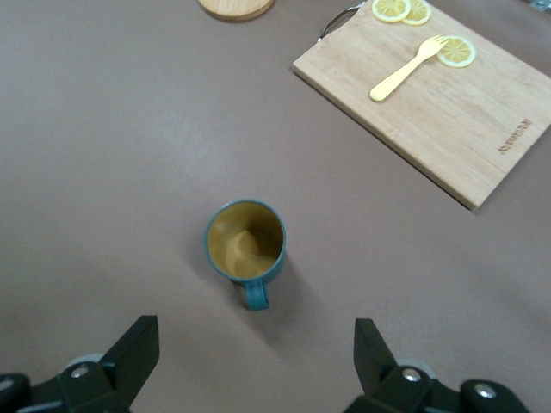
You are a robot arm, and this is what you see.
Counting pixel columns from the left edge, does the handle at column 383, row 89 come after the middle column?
yes
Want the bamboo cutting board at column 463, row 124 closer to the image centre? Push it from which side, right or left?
right
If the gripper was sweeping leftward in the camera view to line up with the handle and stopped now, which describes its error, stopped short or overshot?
overshot
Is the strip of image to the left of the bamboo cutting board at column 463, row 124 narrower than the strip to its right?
no
